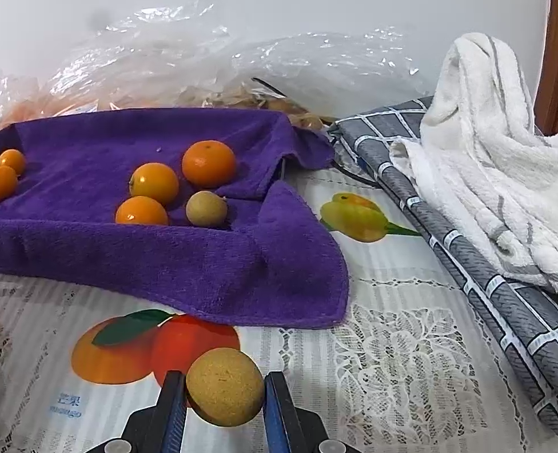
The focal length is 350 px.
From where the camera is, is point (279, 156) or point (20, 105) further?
point (20, 105)

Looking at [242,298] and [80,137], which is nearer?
[242,298]

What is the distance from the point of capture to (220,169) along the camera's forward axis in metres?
0.255

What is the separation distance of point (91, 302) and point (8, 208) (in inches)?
6.01

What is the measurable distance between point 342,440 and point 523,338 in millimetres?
113

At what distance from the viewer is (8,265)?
176 mm

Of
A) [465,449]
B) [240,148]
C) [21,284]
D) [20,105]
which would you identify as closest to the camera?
[465,449]

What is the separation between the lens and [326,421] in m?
0.130

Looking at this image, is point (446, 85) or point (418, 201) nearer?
point (418, 201)

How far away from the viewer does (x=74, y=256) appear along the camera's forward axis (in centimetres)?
17.2

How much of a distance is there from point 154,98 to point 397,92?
0.259 metres

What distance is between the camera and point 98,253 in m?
0.170

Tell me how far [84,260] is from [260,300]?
0.328ft

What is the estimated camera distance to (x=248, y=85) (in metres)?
0.361

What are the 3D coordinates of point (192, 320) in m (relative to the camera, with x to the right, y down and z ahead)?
(-0.043, 0.046, 0.166)

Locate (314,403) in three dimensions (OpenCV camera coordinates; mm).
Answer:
(17, 74, 137)

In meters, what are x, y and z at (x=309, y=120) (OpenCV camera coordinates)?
(0.035, -0.116, 0.374)

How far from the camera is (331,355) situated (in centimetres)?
15.8

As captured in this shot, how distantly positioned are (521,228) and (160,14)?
40.7 cm

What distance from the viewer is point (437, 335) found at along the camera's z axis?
172 mm

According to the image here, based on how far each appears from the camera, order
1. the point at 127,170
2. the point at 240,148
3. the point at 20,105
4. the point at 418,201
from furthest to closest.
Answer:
the point at 20,105 → the point at 240,148 → the point at 127,170 → the point at 418,201

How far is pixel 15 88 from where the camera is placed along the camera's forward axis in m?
0.350

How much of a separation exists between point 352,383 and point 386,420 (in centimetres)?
2.4
